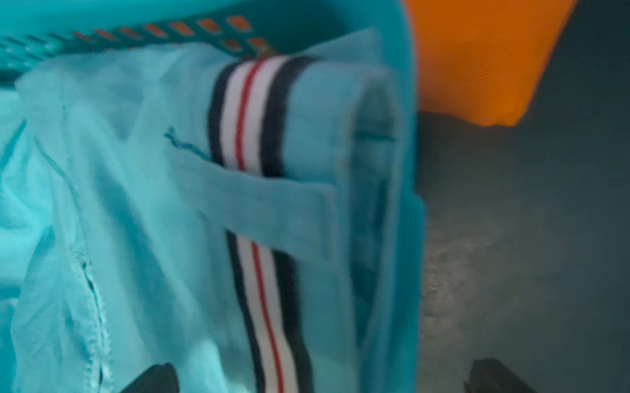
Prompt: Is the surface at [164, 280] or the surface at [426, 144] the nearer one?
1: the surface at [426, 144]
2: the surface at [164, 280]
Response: 2

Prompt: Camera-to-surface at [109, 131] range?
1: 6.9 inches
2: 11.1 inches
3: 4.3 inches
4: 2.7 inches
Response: 3

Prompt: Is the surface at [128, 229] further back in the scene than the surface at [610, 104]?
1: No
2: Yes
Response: 1

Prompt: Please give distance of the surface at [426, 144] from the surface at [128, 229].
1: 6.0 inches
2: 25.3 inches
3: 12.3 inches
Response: 1

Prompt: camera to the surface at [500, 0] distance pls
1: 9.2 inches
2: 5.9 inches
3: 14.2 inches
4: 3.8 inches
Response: 2

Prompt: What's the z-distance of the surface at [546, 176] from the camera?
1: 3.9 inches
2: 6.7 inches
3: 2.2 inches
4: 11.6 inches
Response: 2

